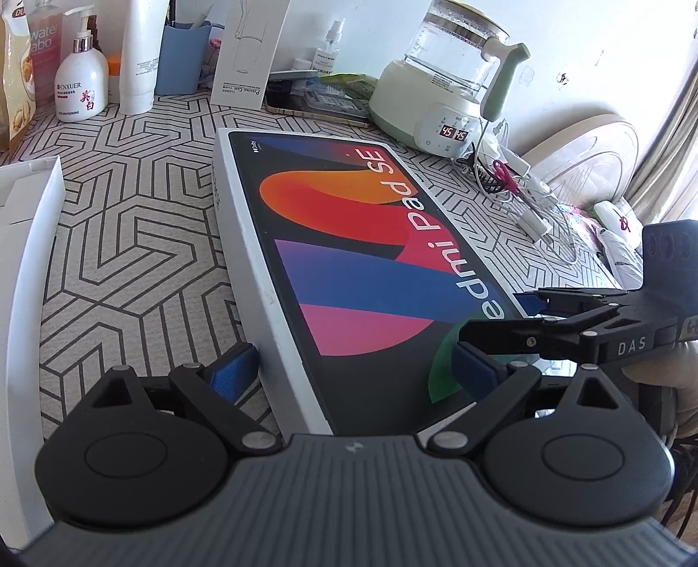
- The spot at x=300, y=244 or the spot at x=413, y=380: which one is nearer the camera?
- the spot at x=413, y=380
- Which is at less depth: the spot at x=394, y=329 or the spot at x=275, y=186?
- the spot at x=394, y=329
- how far apart the spot at x=300, y=244 and the flat Redmi Pad SE box at x=349, y=244
- 3.0 centimeters
